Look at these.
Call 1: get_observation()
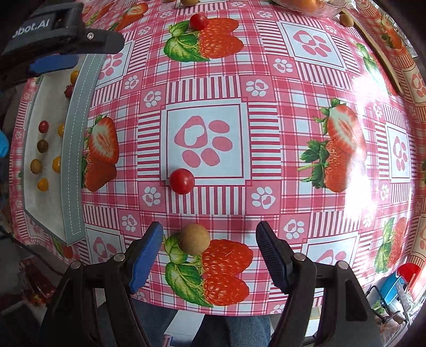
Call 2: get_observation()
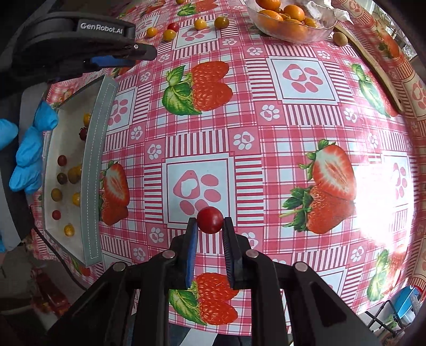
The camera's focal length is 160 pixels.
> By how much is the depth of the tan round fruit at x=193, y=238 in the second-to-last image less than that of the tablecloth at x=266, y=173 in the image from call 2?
2.6 centimetres
